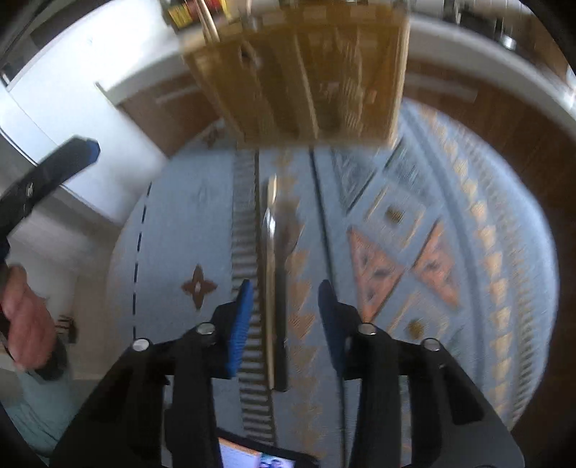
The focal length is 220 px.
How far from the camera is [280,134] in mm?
225

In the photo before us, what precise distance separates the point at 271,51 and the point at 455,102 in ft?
1.046

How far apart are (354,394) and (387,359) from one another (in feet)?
0.426

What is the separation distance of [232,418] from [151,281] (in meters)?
0.183

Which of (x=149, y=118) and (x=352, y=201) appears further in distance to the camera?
(x=149, y=118)

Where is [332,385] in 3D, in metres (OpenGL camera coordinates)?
(0.039, -0.128, -0.153)

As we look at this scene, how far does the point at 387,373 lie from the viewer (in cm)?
5.5

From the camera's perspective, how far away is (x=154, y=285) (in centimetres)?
22.7

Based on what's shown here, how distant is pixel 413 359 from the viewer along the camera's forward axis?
0.211 feet

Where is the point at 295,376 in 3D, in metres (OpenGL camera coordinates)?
(0.007, -0.122, -0.163)

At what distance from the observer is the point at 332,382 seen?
15.4cm

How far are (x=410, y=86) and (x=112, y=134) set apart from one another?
0.667 metres

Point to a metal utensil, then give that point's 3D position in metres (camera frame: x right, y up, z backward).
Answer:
(274, 274), at (-0.012, -0.036, -0.199)

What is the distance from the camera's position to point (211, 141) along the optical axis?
285 millimetres

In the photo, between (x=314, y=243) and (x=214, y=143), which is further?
(x=214, y=143)

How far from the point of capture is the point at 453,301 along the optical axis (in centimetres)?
15.1

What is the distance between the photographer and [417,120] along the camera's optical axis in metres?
0.220

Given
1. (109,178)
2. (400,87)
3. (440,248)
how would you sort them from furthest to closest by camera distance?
(109,178), (440,248), (400,87)
